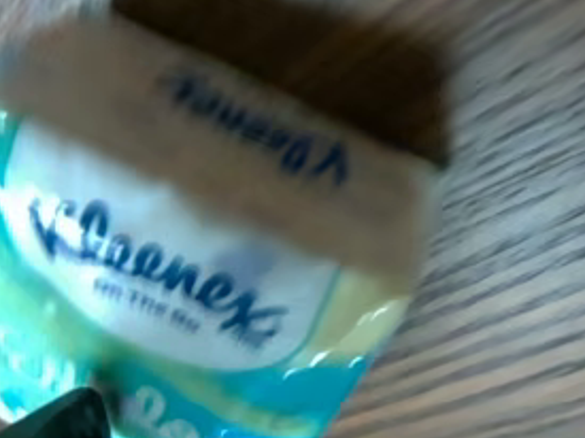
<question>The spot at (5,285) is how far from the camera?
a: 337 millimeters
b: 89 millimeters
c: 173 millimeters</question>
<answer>b</answer>
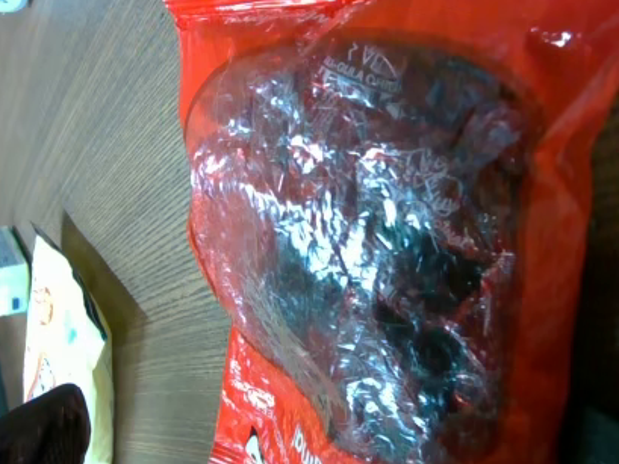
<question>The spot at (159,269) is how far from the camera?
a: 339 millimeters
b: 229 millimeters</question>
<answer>b</answer>
